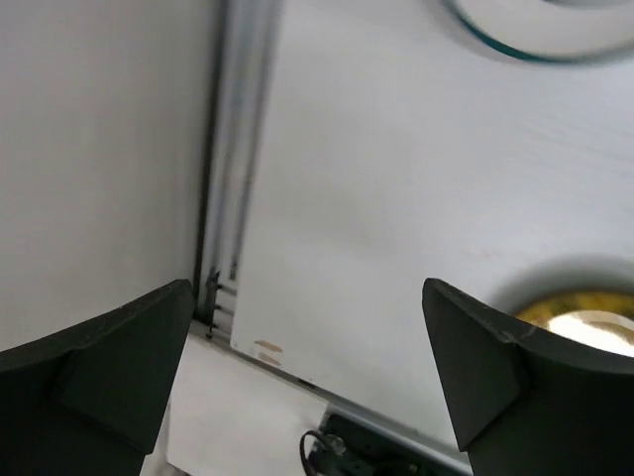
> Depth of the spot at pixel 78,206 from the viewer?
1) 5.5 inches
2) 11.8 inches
2) 11.8 inches
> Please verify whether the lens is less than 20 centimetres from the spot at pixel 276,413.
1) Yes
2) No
2) No
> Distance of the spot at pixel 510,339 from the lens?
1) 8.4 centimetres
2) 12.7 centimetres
1) 8.4 centimetres
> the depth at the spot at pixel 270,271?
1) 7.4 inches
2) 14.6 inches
2) 14.6 inches
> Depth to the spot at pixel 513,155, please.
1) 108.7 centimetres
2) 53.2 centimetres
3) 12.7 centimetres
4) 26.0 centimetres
4) 26.0 centimetres
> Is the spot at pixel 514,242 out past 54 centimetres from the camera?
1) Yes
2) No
2) No
